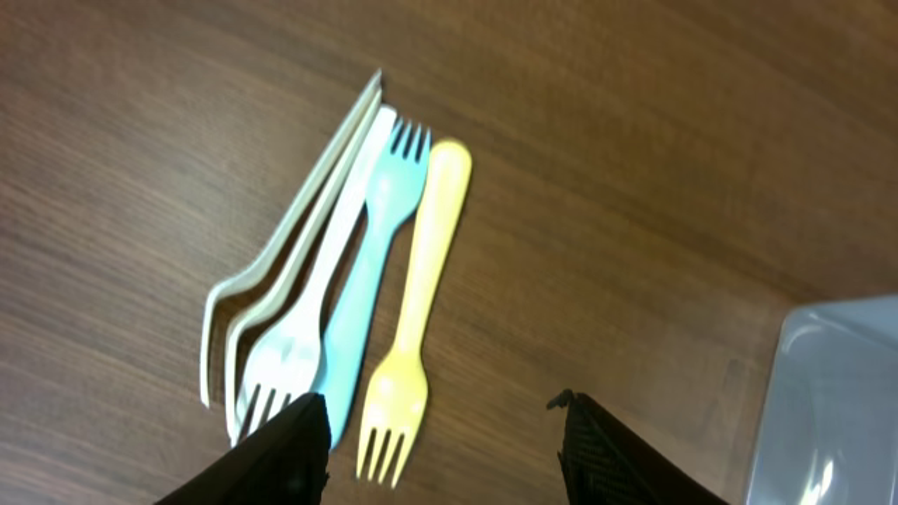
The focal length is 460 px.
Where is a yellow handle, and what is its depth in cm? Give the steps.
Location: (451, 156)
Endpoints: (408, 351), (455, 140)
Apparent size = √((455 - 408)² + (351 - 140)²) = 216 px
True size ≈ 10.4 cm
Depth = focal length · true size / apparent size = 460 · 10.4 / 216 = 22.1 cm
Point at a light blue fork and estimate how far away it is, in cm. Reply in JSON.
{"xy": [397, 180], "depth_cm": 21.3}
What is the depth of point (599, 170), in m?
0.245
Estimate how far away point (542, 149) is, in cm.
24.0
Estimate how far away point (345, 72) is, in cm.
22.7
